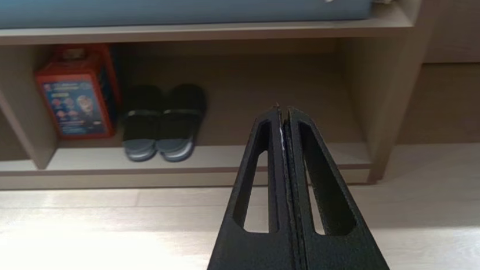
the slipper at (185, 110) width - 10.1 centimetres.
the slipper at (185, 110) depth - 99.8 centimetres.
